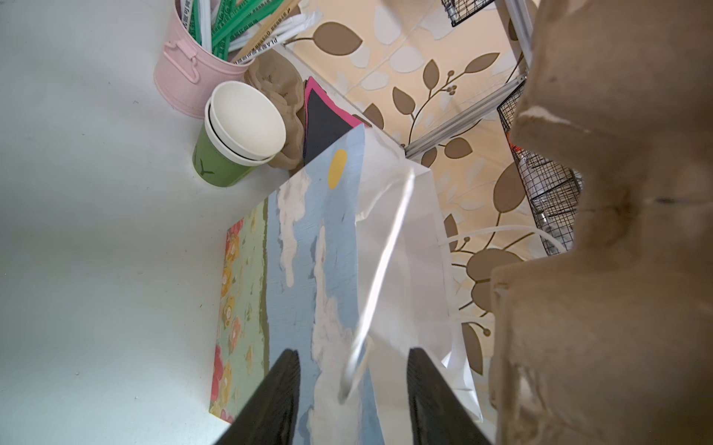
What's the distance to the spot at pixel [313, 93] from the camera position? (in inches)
19.8 inches
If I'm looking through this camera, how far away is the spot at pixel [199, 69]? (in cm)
30.6 centimeters
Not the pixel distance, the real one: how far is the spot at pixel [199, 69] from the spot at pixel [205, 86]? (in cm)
2.4 centimeters
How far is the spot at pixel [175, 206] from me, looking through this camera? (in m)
0.319 meters
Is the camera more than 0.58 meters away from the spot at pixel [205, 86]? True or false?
false
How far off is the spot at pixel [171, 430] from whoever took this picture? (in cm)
25.7 centimeters
